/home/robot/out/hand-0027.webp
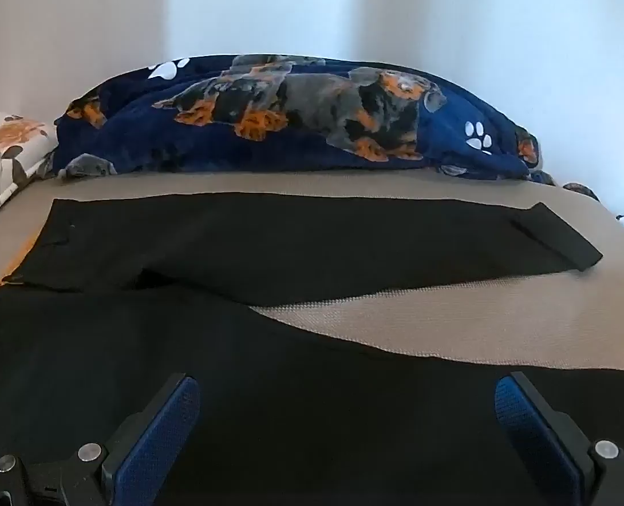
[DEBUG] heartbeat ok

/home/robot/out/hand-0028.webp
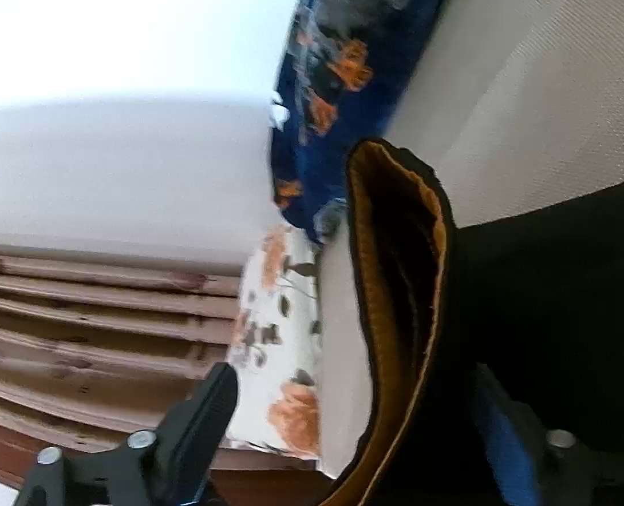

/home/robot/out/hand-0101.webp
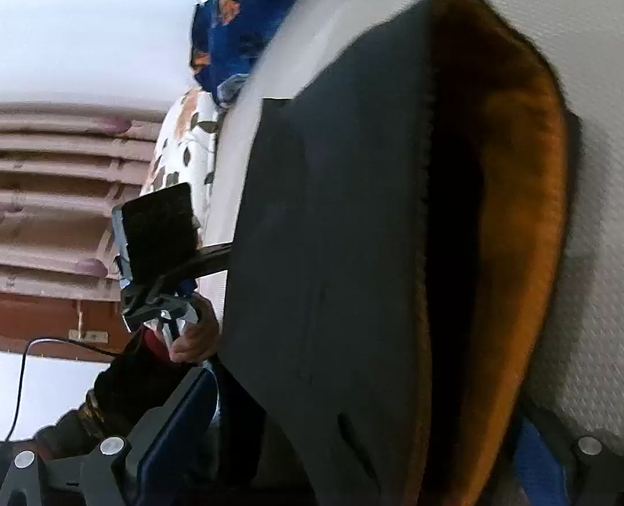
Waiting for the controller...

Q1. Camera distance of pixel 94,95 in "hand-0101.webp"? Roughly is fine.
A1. 106 centimeters

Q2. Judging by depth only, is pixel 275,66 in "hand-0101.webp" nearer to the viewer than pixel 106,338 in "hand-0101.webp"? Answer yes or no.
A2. yes

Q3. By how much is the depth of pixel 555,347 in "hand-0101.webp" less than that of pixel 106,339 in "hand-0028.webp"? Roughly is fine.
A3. 103 centimeters

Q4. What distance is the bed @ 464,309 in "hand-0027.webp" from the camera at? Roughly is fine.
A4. 32 centimeters

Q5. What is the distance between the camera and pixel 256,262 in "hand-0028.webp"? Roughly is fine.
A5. 109 centimeters

